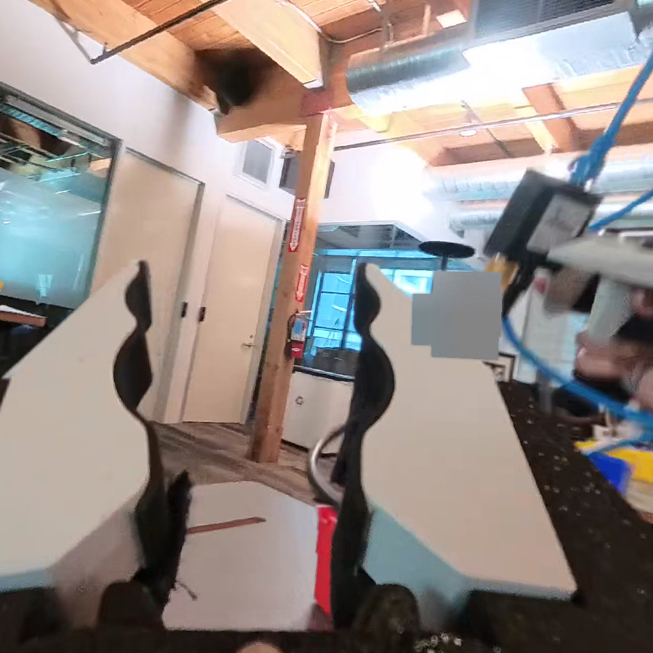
is the spot at (651, 17) further away than 180 centimetres from cam
Write 1 for yes and 0 for no.
1
Estimate how far from the lens the spot at (294, 259) is. No need to be exact. Write numbers in words.
Four hundred seventeen centimetres.
For this image, is the spot at (129, 129) less than 200 centimetres away from the camera? Write 1 for yes and 0 for no.
0
